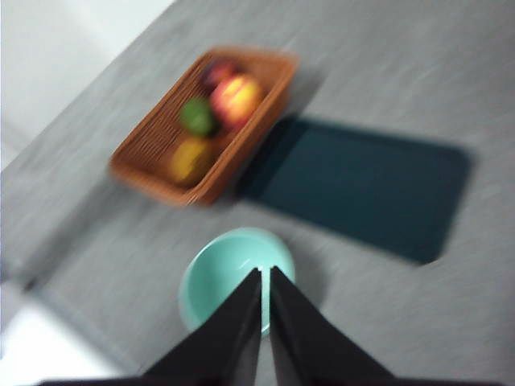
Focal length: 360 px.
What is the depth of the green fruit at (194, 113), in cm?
55.5
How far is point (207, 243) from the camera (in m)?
0.480
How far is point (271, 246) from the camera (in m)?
0.393
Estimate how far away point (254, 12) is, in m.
0.767
